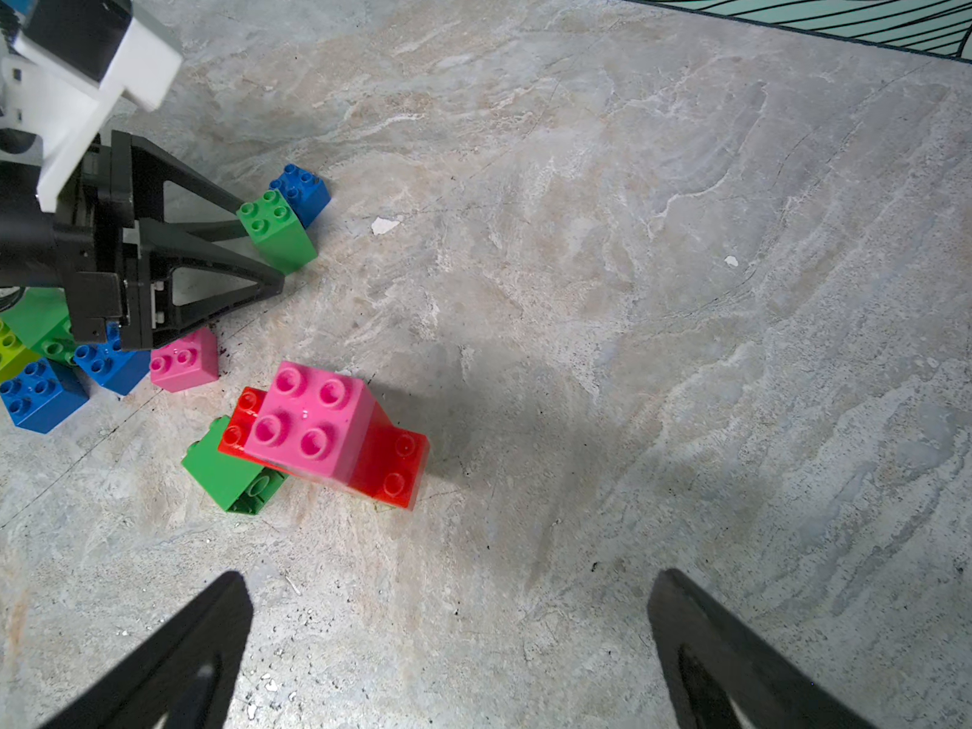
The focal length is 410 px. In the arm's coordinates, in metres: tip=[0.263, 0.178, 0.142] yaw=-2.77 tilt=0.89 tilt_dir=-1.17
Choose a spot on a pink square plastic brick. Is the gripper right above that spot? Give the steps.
Pink square plastic brick: pixel (310, 429)
Spot straight below the gripper: (453, 575)
Error right in the image ≈ -0.043 m
Error up in the image ≈ 0.041 m
Image right, in the arm's axes = (cos(yaw), sin(yaw)) = (cos(-2.77), sin(-2.77)) = (-0.932, -0.363)
Image up, in the arm's axes = (-sin(yaw), cos(yaw)) = (0.363, -0.932)
Move = error right × image right + error up × image up = -0.043 × (-0.932, -0.363) + 0.041 × (0.363, -0.932) = (0.055, -0.023) m
Goal = tip + move = (0.263, 0.178) + (0.055, -0.023) = (0.318, 0.155) m
Length of the move = √(0.055² + (-0.023)²) = 0.060 m
Lined up (within 0.02 m)? 0.060 ≥ 0.02, so no
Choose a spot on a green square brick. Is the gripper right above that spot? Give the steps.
Green square brick: pixel (229, 477)
Spot straight below the gripper: (453, 575)
Error right in the image ≈ -0.115 m
Error up in the image ≈ 0.043 m
Image right, in the arm's axes = (cos(yaw), sin(yaw)) = (cos(-2.77), sin(-2.77)) = (-0.932, -0.363)
Image up, in the arm's axes = (-sin(yaw), cos(yaw)) = (0.363, -0.932)
Move = error right × image right + error up × image up = -0.115 × (-0.932, -0.363) + 0.043 × (0.363, -0.932) = (0.123, 0.002) m
Goal = tip + move = (0.263, 0.178) + (0.123, 0.002) = (0.386, 0.180) m
Length of the move = √(0.123² + 0.002²) = 0.123 m
Lined up (within 0.02 m)? 0.123 ≥ 0.02, so no
